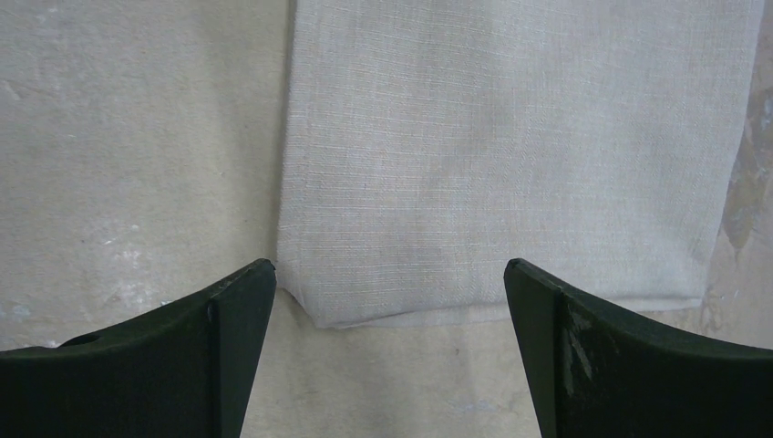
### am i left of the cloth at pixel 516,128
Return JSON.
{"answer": true}

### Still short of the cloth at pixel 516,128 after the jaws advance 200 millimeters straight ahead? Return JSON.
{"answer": false}

